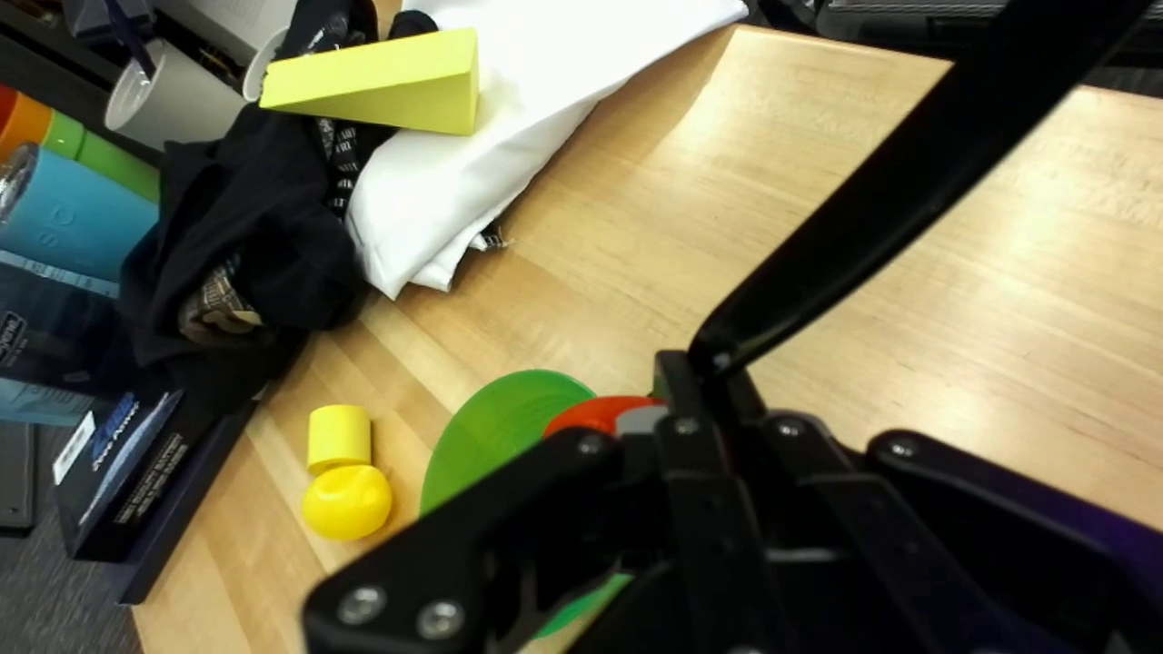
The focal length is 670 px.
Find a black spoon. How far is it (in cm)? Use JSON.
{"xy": [817, 242], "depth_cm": 11.3}
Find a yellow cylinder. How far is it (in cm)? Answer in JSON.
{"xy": [340, 439], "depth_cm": 41.4}
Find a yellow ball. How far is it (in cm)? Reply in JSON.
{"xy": [348, 502], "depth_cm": 38.2}
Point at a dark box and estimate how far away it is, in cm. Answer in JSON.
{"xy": [118, 480], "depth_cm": 50.3}
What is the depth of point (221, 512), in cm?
51.3
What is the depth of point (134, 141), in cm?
66.6
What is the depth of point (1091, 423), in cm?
23.4
